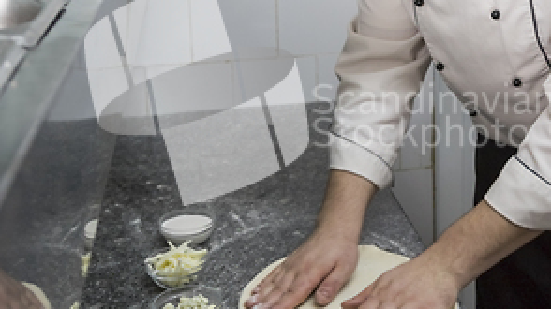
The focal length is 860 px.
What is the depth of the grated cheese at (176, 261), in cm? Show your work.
Opposite edges: (145, 260), (204, 262)
Actual size ≈ 8.7 cm
Size in pixels = √((204 − 145)² + (262 − 260)²) = 59 px
Distance from the camera = focal length × actual size / size in pixels = 860 × 8.7 / 59 = 126.8 cm
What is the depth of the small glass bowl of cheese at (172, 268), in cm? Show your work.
Opposite edges: (144, 261), (205, 261)
Actual size ≈ 8.8 cm
Size in pixels = 205 − 144 = 61 px
Distance from the camera = focal length × actual size / size in pixels = 860 × 8.8 / 61 = 124.1 cm
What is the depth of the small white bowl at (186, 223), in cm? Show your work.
Opposite edges: (157, 225), (214, 225)
Actual size ≈ 9.4 cm
Size in pixels = 214 − 157 = 57 px
Distance from the camera = focal length × actual size / size in pixels = 860 × 9.4 / 57 = 141.8 cm
